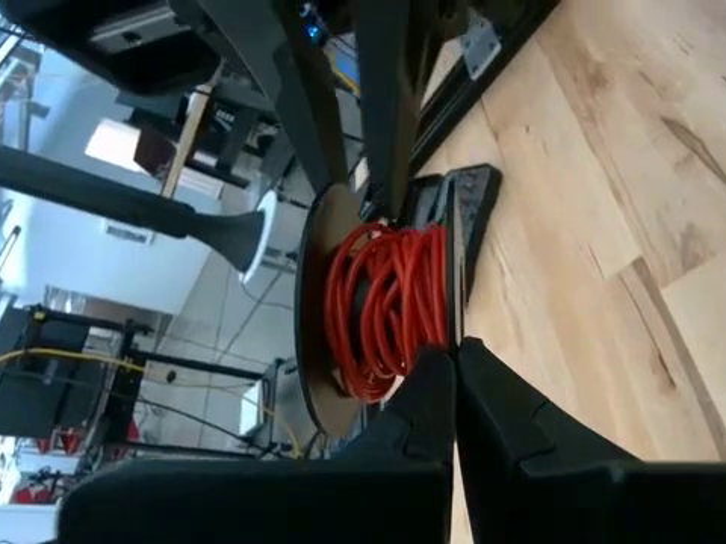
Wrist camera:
Input: Work out how far point (x=47, y=426) is from the camera's viewpoint.
Output: Approximately 241.6 cm.
Input: Given point (x=102, y=284) and point (x=375, y=35), return the one farther from the camera.
Output: Point (x=102, y=284).
Input: distance camera point (x=663, y=387)
Output: Approximately 29.7 cm.
